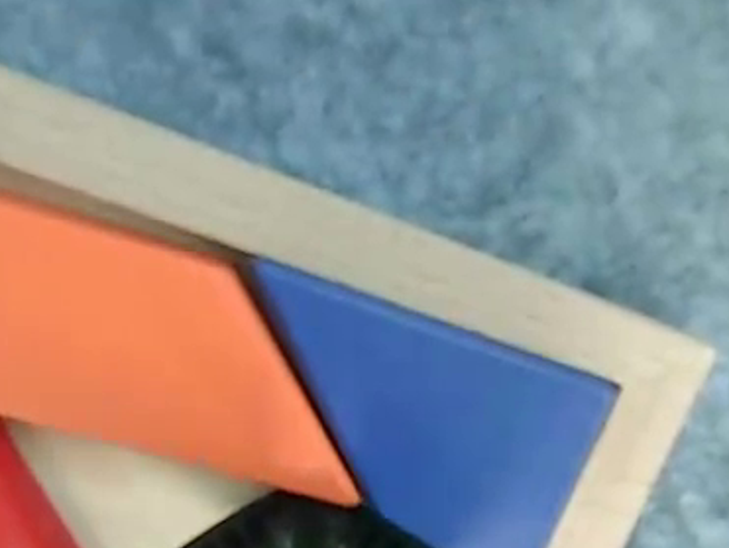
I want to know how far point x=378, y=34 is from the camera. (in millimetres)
111 millimeters
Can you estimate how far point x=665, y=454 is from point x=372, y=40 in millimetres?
65 millimeters
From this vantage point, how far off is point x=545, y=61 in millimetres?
112 millimeters
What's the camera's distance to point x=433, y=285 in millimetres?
109 millimeters
